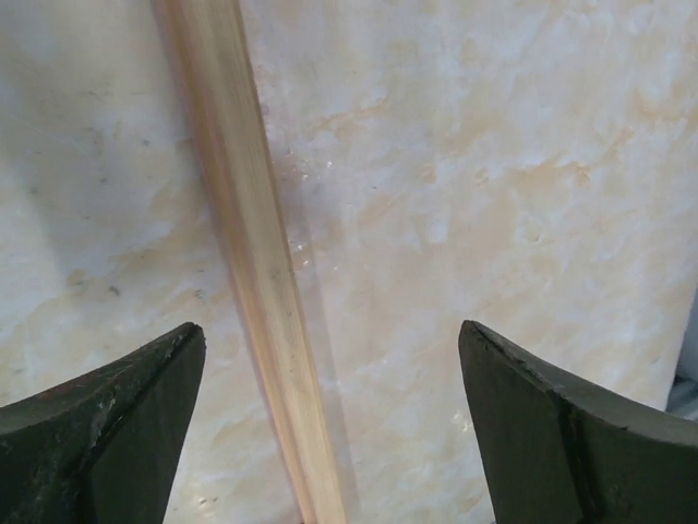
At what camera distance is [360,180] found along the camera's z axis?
0.187 m

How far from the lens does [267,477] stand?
22.8 cm

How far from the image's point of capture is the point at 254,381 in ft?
0.667

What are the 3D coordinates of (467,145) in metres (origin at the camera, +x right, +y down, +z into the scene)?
(0.050, -0.049, 0.201)

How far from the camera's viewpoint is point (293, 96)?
0.164 metres

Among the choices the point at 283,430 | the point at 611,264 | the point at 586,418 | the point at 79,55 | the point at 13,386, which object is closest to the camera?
the point at 586,418

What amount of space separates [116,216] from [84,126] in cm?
3.0

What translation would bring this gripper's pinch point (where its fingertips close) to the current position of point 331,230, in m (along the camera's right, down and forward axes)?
(-0.002, -0.034, 0.042)

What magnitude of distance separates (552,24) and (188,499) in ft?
0.858

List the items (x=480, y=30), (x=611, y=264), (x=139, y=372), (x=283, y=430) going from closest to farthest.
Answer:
(x=139, y=372), (x=480, y=30), (x=283, y=430), (x=611, y=264)

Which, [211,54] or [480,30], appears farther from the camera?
[480,30]

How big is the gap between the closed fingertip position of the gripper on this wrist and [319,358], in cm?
6.9

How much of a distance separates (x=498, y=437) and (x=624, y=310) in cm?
23.4

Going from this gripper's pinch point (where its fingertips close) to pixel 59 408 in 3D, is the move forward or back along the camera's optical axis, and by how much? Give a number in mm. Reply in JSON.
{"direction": "back", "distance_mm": 70}

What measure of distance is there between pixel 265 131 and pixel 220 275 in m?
0.056

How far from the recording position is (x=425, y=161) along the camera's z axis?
19.6 centimetres

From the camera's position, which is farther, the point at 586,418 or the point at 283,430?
the point at 283,430

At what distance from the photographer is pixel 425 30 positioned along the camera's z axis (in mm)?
174

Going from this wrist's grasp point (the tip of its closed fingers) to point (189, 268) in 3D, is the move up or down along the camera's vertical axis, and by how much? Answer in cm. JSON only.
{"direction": "up", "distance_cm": 1.9}

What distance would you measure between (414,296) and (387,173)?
6.3cm

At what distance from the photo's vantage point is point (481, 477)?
0.306 meters

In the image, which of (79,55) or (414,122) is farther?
(414,122)

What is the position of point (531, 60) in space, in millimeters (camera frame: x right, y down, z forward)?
(77, -85, 198)

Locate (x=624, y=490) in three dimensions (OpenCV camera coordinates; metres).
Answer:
(0.038, 0.031, 0.064)

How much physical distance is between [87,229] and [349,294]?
0.104 m

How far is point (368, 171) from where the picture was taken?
0.187 m

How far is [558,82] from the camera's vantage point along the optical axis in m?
0.208
